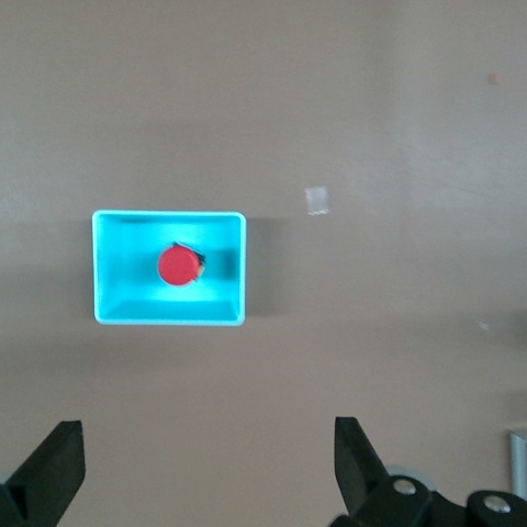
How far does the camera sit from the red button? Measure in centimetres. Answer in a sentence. I'd say 39.7 centimeters.
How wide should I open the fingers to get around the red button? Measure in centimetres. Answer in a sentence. That'd be about 3.9 centimeters.
